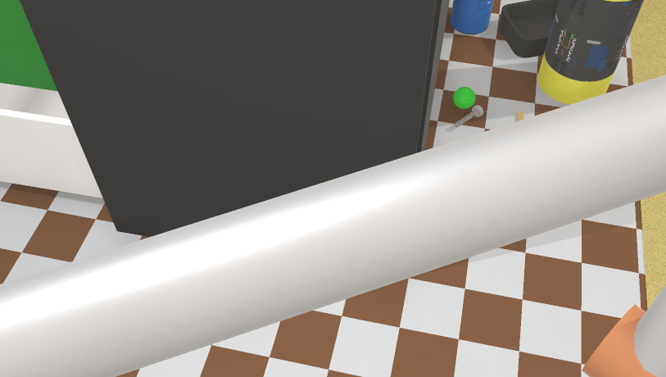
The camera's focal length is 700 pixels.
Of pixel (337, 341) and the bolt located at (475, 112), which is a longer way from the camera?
bolt located at (475, 112)
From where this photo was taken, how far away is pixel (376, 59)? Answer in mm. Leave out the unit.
496
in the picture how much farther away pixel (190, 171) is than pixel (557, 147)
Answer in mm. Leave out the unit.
390
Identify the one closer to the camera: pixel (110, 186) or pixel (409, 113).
pixel (409, 113)
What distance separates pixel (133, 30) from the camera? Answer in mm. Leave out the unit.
523
